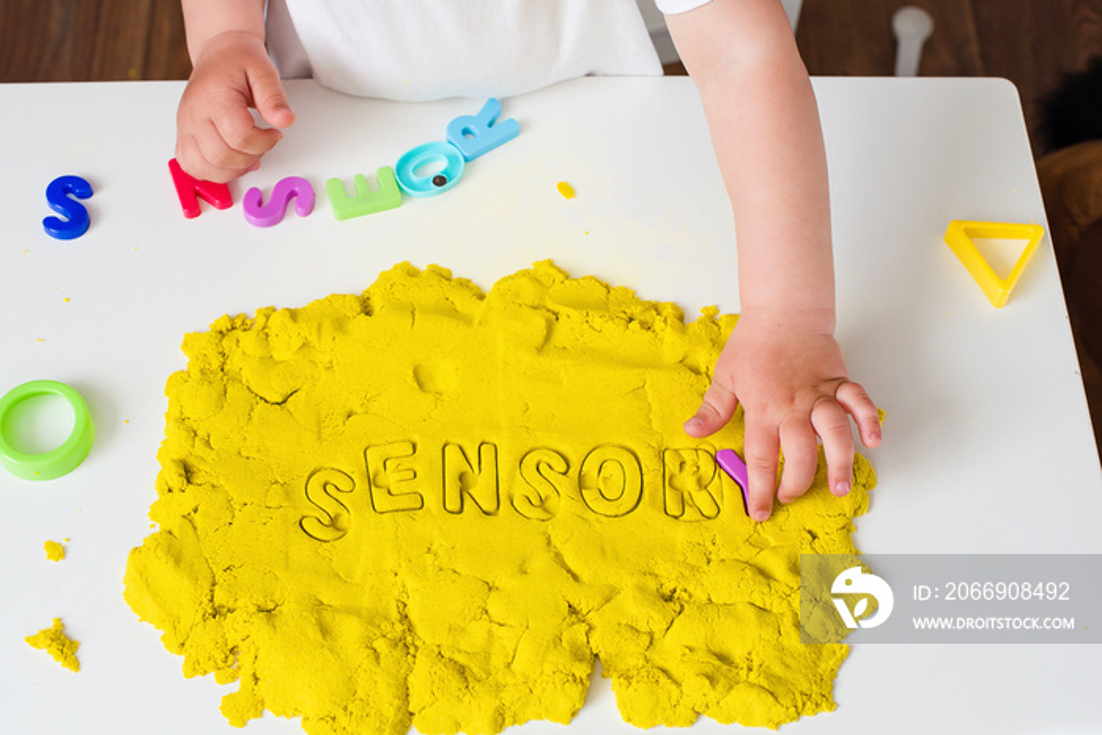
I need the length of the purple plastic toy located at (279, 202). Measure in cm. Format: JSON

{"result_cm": 4.1}

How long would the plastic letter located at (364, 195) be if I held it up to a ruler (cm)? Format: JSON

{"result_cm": 4.1}

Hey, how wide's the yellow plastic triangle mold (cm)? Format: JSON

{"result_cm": 4.9}

